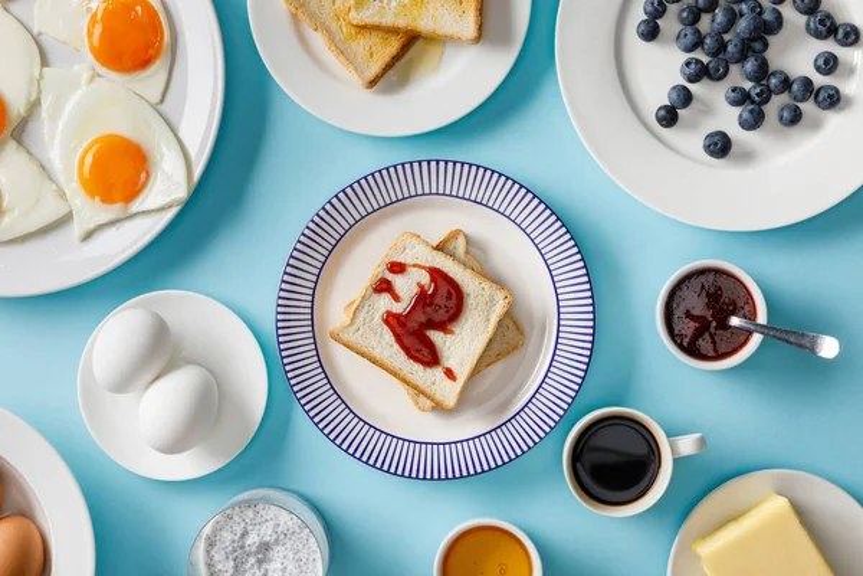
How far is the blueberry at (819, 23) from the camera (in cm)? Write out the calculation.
Edges: (805, 25), (836, 25)
Physical size across the view: about 2.1 cm
Size in pixels = 836 - 805 = 31 px
Focal length: about 1190 px
Distance from the camera = focal length * physical size / size in pixels = 1190 * 2.1 / 31 = 80.6 cm
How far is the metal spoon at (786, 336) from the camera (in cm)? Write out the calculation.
Edges: (729, 326), (840, 349)
Physical size across the view: about 7.3 cm
Size in pixels = sqrt((840 - 729)^2 + (349 - 326)^2) = 113 px
Distance from the camera = focal length * physical size / size in pixels = 1190 * 7.3 / 113 = 76.9 cm
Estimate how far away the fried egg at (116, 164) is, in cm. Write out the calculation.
Edges: (46, 69), (99, 228)
Physical size across the view: about 11.9 cm
Size in pixels = sqrt((99 - 46)^2 + (228 - 69)^2) = 168 px
Distance from the camera = focal length * physical size / size in pixels = 1190 * 11.9 / 168 = 84.3 cm
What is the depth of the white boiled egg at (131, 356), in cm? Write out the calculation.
Edges: (131, 308), (131, 392)
Physical size across the view: about 5.6 cm
Size in pixels = 392 - 308 = 84 px
Distance from the camera = focal length * physical size / size in pixels = 1190 * 5.6 / 84 = 79.3 cm
